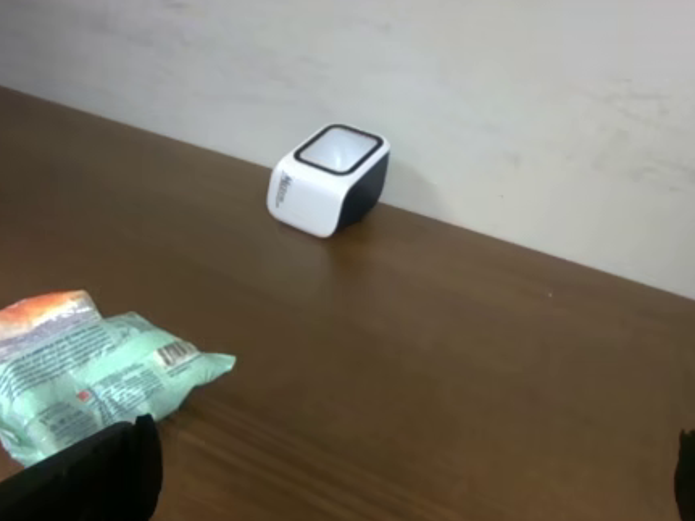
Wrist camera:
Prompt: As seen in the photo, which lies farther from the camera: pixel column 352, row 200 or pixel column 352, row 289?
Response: Pixel column 352, row 200.

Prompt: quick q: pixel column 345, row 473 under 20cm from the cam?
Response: No.

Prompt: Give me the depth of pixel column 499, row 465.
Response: About 31.6cm.

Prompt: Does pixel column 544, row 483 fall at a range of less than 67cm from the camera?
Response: Yes.

